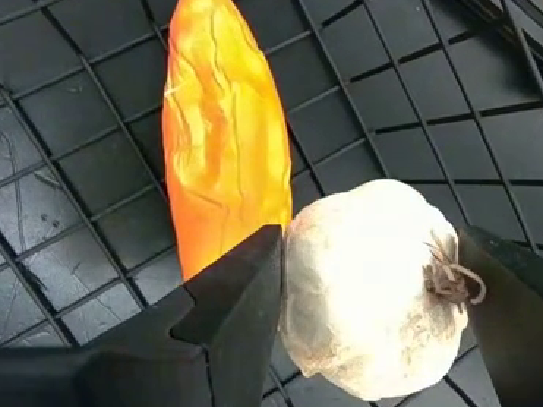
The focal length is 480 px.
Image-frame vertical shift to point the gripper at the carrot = Up
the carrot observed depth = 160 millimetres
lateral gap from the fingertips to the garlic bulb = 3 millimetres to the left
